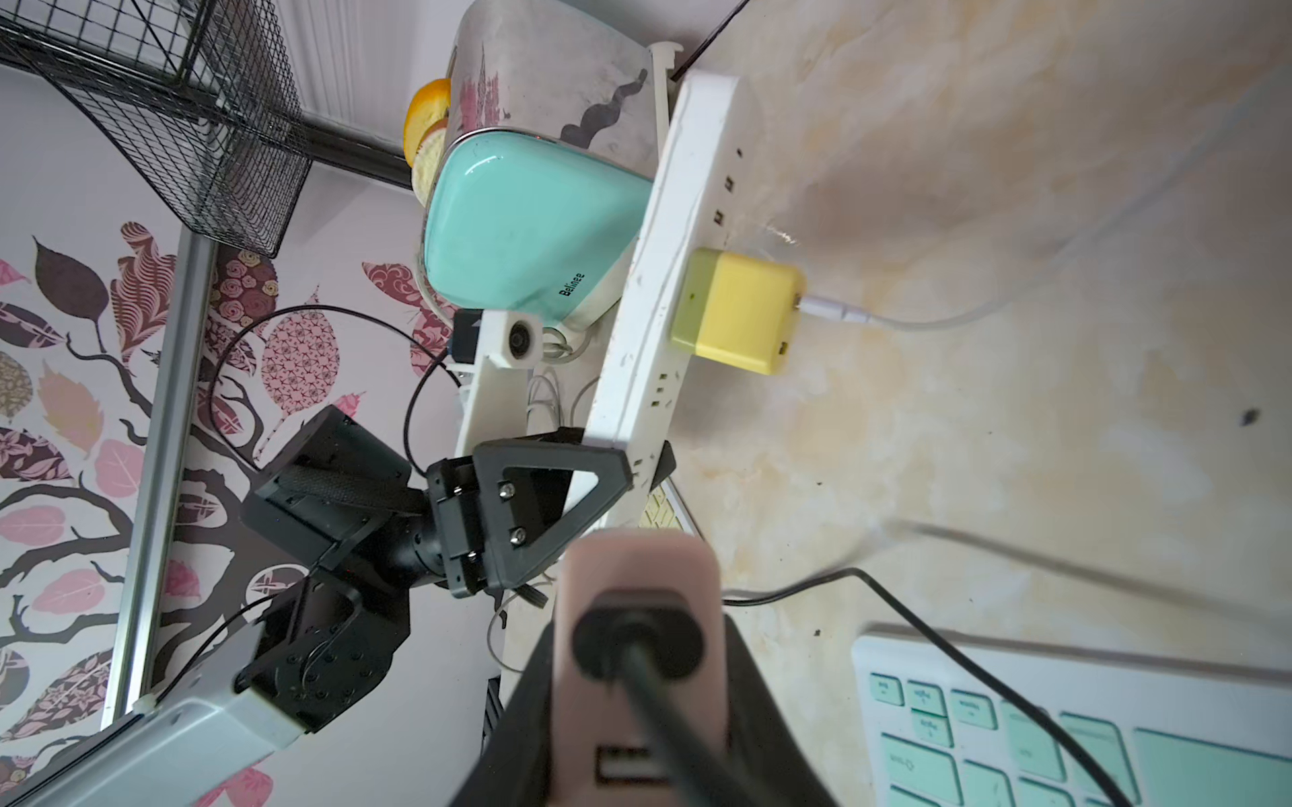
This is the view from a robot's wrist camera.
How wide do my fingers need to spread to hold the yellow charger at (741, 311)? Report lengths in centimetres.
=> approx. 4.6 cm
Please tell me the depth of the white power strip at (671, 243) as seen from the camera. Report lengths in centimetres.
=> approx. 18.1 cm
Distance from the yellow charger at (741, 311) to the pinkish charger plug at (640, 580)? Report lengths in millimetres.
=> approx. 123 mm
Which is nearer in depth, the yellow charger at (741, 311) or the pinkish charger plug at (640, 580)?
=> the pinkish charger plug
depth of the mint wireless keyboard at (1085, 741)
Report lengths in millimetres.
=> approx. 144 mm
